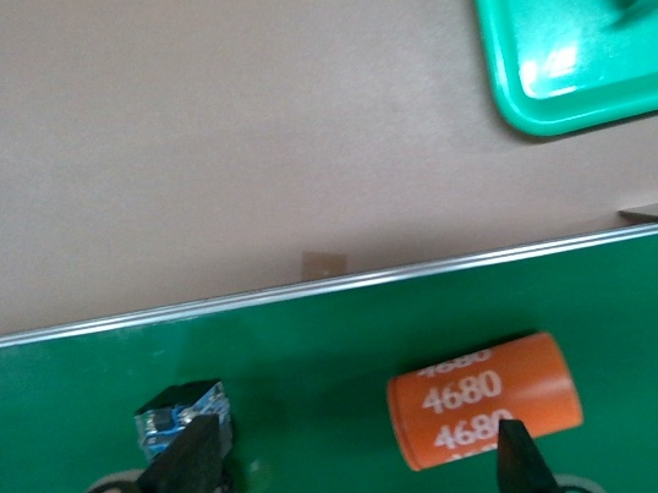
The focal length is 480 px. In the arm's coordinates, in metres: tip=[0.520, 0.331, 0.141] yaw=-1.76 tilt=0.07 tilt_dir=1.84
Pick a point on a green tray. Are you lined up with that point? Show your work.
Green tray: at (575, 64)
Going straight down, the gripper lands at: (382, 352)
Error right in the image ≈ 0.111 m
Error up in the image ≈ 0.155 m
Image right, in the arm's axes = (cos(yaw), sin(yaw)) = (cos(-1.76), sin(-1.76)) = (-0.188, -0.982)
Image up, in the arm's axes = (-sin(yaw), cos(yaw)) = (0.982, -0.188)
Move = error right * image right + error up * image up = 0.111 * (-0.188, -0.982) + 0.155 * (0.982, -0.188) = (0.131, -0.138) m
Goal = tip + move = (0.520, 0.331) + (0.131, -0.138) = (0.651, 0.193) m
Distance to move = sqrt(0.131^2 + (-0.138)^2) = 0.190 m
Lined up (within 0.02 m)? 0.190 >= 0.02, so no
